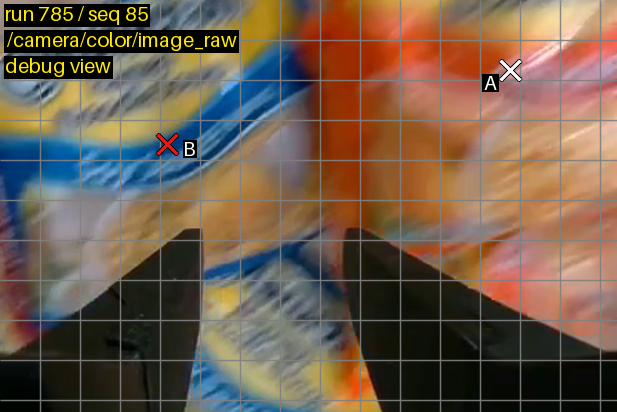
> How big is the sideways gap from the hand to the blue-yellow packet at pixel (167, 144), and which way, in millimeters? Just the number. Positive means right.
-39
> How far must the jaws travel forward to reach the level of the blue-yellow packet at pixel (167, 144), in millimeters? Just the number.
84
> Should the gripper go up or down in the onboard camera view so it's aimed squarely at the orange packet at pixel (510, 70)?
up
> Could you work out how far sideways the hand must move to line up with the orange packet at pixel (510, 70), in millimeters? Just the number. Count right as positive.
72
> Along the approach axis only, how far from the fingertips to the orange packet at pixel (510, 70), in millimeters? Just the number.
54
